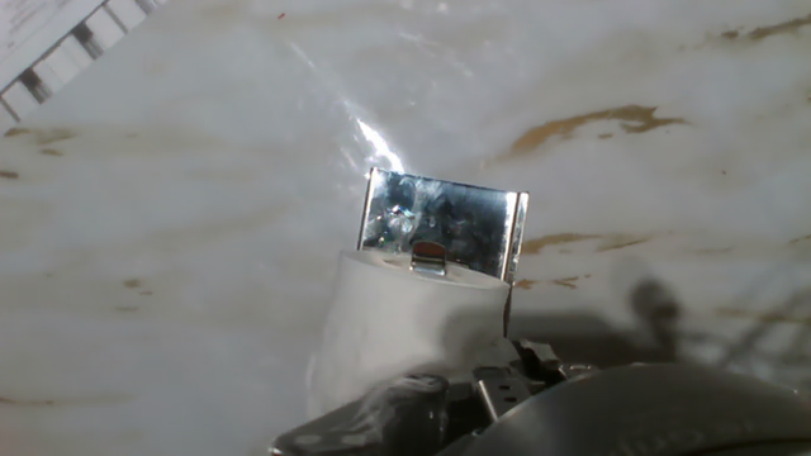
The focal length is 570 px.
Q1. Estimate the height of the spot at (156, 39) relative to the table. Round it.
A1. 0 cm.

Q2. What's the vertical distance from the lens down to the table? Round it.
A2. 37 cm.

